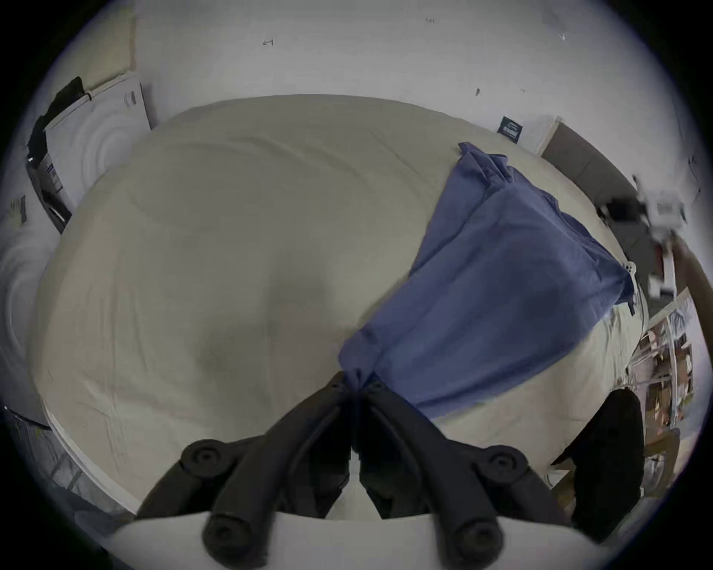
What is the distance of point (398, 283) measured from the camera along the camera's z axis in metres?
0.174

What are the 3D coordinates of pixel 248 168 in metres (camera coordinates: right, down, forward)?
(-0.145, -0.158, 0.229)

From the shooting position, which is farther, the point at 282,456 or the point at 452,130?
the point at 452,130

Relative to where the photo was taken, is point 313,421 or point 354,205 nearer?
point 313,421

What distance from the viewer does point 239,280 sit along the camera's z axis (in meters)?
0.153

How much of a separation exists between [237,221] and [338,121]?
0.356 m

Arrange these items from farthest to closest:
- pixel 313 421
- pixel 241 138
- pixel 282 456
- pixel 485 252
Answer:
1. pixel 241 138
2. pixel 485 252
3. pixel 313 421
4. pixel 282 456

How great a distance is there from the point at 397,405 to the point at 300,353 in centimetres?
8.2

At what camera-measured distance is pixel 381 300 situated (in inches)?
6.46

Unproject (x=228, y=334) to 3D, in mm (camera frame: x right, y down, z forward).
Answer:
(-92, 35, 132)

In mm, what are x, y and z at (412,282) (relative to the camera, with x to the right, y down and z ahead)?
(47, -2, 172)

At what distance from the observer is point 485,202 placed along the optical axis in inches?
9.71

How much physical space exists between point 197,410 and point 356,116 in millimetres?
602

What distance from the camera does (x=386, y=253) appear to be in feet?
0.613

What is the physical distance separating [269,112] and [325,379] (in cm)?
62.1

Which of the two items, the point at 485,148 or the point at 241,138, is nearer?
the point at 241,138

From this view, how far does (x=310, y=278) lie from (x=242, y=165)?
0.212m

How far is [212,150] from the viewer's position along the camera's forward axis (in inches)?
10.08

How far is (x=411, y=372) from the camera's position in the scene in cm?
14.7

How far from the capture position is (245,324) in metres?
0.138

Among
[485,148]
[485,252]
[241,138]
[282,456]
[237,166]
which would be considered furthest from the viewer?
[485,148]

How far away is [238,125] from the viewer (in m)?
0.327
